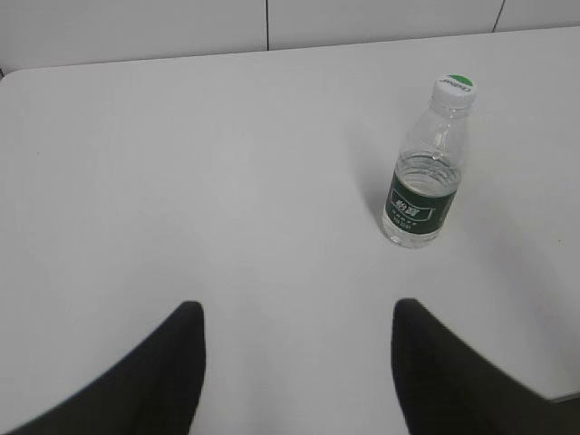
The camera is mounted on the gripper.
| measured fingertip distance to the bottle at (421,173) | 288 mm |
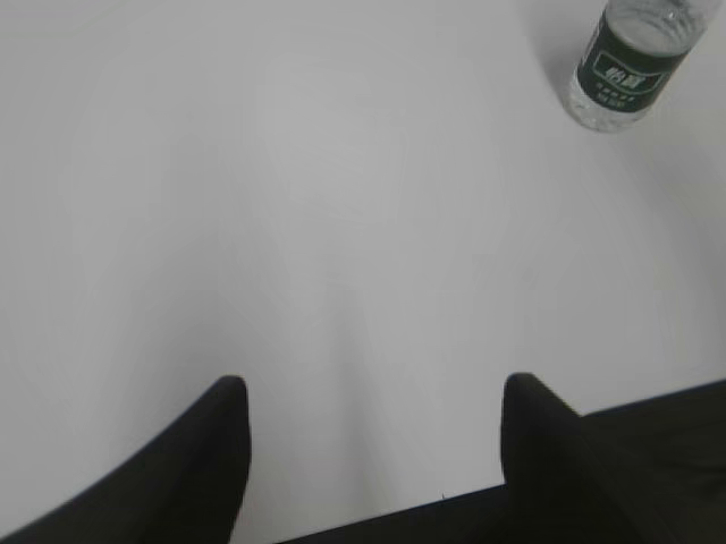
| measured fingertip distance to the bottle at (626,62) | 315 mm |
